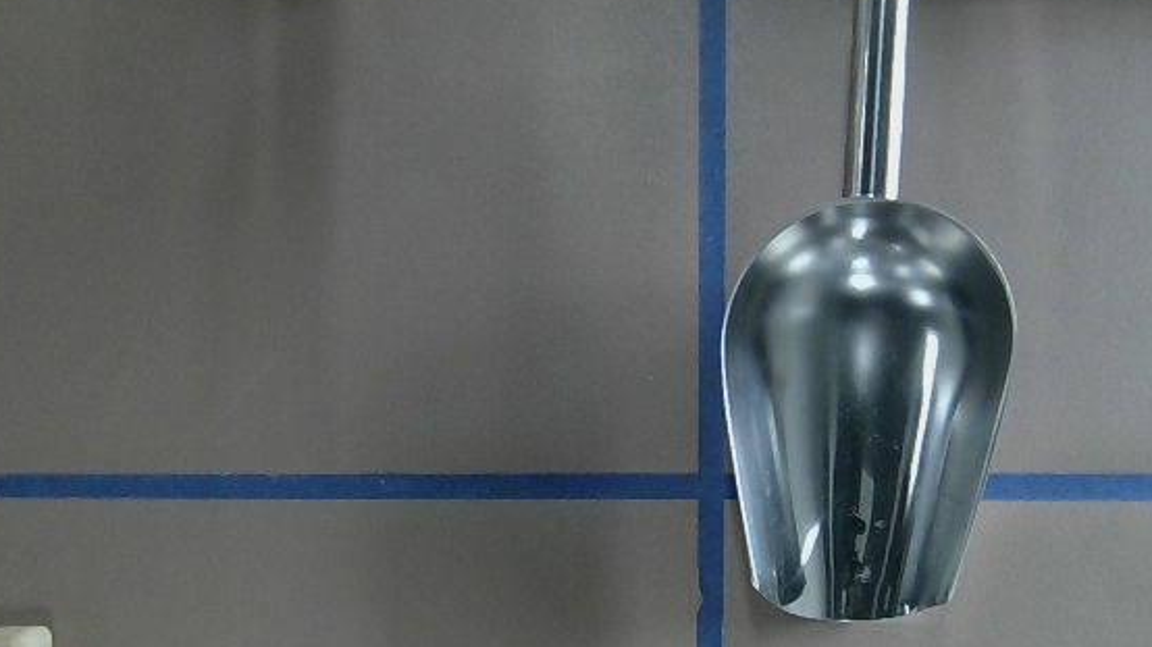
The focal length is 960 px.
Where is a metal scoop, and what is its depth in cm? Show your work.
Position in the image: (870, 323)
Edges: (744, 272), (1014, 322)
Apparent size = √((1014 − 744)² + (322 − 272)²) = 275 px
True size ≈ 9.0 cm
Distance = focal length × true size / apparent size = 960 × 9.0 / 275 = 31.4 cm
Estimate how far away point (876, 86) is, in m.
0.32
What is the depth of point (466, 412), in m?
0.37
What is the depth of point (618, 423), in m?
0.37
